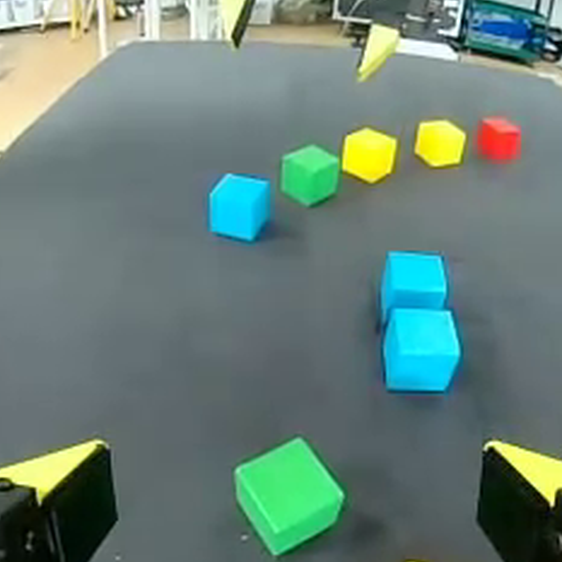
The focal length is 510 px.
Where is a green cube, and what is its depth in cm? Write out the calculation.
Pixel: (312, 170)
Edge pixels: (309, 145), (309, 206)
Apparent span = 206 - 145 = 61 px
True span ~ 4.6 cm
Depth = focal length * true span / apparent span = 510 * 4.6 / 61 = 38.5 cm
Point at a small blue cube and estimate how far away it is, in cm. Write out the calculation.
Pixel: (420, 336)
Edge pixels: (422, 309), (422, 391)
Apparent span = 391 - 309 = 82 px
True span ~ 4.0 cm
Depth = focal length * true span / apparent span = 510 * 4.0 / 82 = 24.9 cm
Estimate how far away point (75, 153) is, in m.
0.410
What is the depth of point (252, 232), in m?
0.324
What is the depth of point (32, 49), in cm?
318.9
